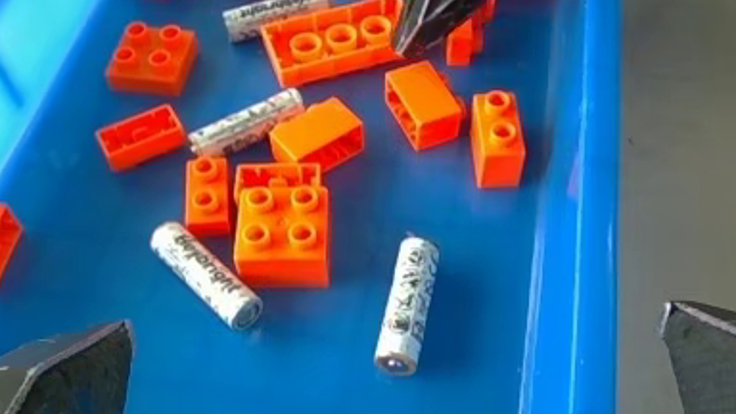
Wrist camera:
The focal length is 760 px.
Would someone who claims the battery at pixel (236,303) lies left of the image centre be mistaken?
No.
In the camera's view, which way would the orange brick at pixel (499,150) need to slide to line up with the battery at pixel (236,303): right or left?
Left.
